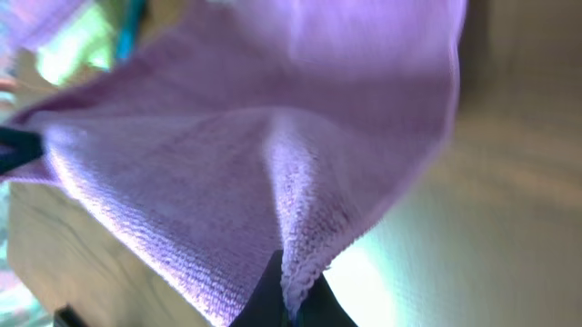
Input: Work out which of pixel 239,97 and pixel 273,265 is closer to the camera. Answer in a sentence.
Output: Of pixel 273,265 and pixel 239,97, the one nearer the lens is pixel 273,265.
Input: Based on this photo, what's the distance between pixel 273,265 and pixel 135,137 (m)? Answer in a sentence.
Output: distance from pixel 273,265 to pixel 135,137 is roughly 0.17 metres
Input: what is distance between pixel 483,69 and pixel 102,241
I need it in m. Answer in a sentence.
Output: The Euclidean distance from pixel 483,69 to pixel 102,241 measures 0.55 metres.
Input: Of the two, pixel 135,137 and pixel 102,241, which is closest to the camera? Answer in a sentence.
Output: Of the two, pixel 135,137 and pixel 102,241, the one nearest the camera is pixel 135,137.
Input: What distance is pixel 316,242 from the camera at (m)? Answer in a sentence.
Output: The estimated depth of pixel 316,242 from the camera is 0.09 metres.
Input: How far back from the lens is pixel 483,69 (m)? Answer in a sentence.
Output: Pixel 483,69 sits 0.20 metres from the camera.
